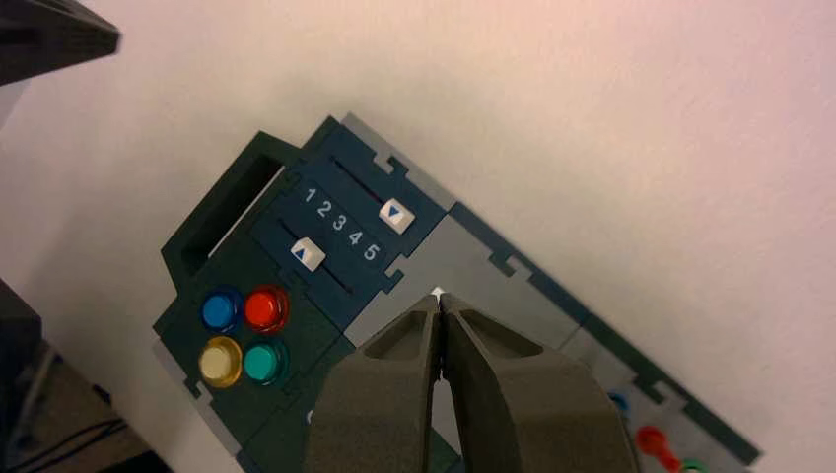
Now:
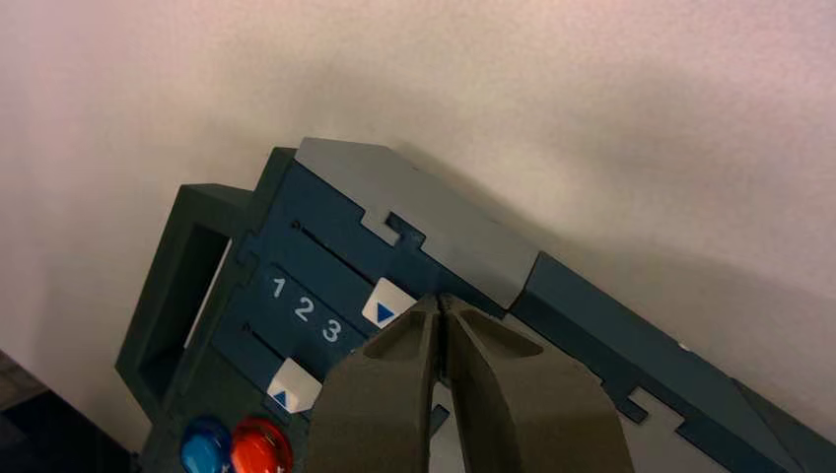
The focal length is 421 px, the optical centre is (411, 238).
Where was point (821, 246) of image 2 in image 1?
[626, 238]
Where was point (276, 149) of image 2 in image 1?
[329, 117]
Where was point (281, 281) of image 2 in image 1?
[313, 190]
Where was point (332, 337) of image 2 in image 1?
[339, 226]
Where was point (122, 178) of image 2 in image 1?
[173, 149]
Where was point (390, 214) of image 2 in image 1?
[391, 156]
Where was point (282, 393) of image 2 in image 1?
[302, 250]
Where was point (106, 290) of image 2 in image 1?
[124, 233]
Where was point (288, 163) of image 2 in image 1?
[335, 124]
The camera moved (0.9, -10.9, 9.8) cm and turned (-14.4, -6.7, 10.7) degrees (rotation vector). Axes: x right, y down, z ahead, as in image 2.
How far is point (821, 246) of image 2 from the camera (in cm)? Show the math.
In image 1: (626, 238)
Lens distortion: small
Without the rotation = (626, 238) rotated by (14.4, 6.7, -10.7) degrees = (690, 76)
Parallax in y = 76 - 246 = -170 px
Pixels from centre = 76 - 238 = -162 px
Depth = (focal length × move down - pixels from centre × move ahead) / parallax = (421 × (-10.9) - (-162) × 9.8) / (-170) = (-4588.9 - (-1587.6)) / (-170) = -3001.3 / (-170) = 17.7 cm
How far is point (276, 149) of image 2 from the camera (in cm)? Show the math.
In image 1: (329, 117)
Lens distortion: small
Without the rotation = (329, 117) rotated by (14.4, 6.7, -10.7) degrees = (340, 10)
Parallax in y = 10 - 149 = -139 px
Pixels from centre = 10 - 238 = -228 px
Depth = (focal length × move down - pixels from centre × move ahead) / parallax = (421 × (-10.9) - (-228) × 9.8) / (-139) = (-4588.9 - (-2234.4)) / (-139) = -2354.5 / (-139) = 16.9 cm
